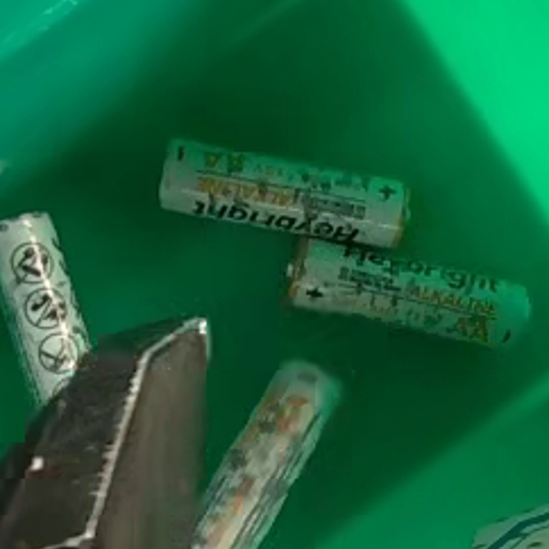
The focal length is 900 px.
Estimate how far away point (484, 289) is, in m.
0.177
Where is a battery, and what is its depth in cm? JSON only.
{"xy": [218, 184], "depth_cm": 16.7}
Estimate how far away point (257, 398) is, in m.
0.181
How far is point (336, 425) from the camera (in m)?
0.185
